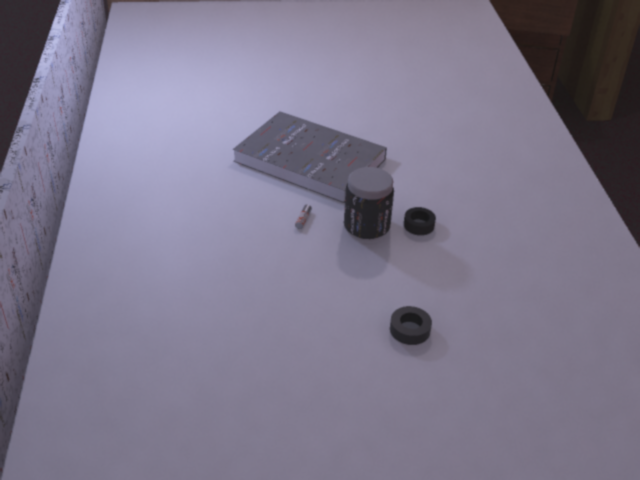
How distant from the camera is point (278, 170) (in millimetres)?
1428

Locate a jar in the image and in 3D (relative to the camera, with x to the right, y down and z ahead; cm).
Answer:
(368, 203), at (7.5, -5.6, 126.3)

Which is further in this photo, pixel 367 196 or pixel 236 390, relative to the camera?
pixel 367 196

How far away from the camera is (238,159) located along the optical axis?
1.466 meters

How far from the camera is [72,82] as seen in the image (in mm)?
1583

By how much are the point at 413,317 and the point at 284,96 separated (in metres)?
0.663

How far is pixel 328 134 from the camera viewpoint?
1.502 meters

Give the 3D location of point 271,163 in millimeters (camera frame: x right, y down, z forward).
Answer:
(-84, -133, 1426)

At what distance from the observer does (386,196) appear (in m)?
1.272

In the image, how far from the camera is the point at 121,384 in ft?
3.519

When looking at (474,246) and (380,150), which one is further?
(380,150)

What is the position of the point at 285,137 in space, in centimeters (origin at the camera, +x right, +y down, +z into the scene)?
(-6.3, -18.6, 149.0)

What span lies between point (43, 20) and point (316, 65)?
1.928 metres

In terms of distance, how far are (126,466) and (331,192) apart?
597mm

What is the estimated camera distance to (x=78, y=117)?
1628mm

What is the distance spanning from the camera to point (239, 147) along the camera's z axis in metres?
1.461

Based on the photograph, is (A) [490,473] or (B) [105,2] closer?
(A) [490,473]

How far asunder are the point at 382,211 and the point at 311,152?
0.237 metres
